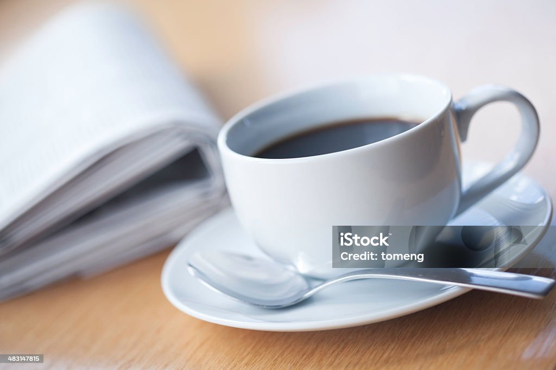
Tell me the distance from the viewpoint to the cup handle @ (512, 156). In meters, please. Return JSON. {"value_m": 0.320}
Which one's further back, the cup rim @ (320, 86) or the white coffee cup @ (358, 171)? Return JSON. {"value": "cup rim"}
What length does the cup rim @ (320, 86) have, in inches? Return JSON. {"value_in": 3.6}
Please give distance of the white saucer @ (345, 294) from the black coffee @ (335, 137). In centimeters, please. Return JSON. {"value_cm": 7.7}
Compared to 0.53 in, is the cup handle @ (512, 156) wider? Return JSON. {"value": true}
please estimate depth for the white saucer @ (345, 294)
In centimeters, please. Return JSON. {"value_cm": 30.6}
